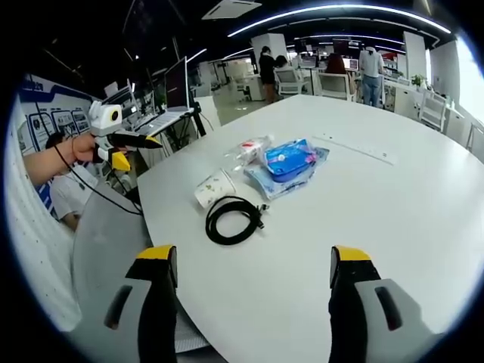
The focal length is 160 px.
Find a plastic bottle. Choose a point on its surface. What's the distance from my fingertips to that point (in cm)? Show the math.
Where the fingertips would meet: at (263, 240), depth: about 12.8 cm
Plastic bottle: at (237, 158), depth: about 42.3 cm
Forward = object depth - fingertip depth = 42.3 - 12.8 = 29.5 cm
Right of the fingertips: about -4.4 cm
Down from the fingertips: about -10.1 cm
Total distance = sqrt(forward^2 + right^2 + down^2) = sqrt(29.5^2 + (-4.4)^2 + (-10.1)^2) = 31.5 cm
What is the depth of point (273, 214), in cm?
30.6
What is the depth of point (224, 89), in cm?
461.7
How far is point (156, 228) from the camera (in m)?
0.333
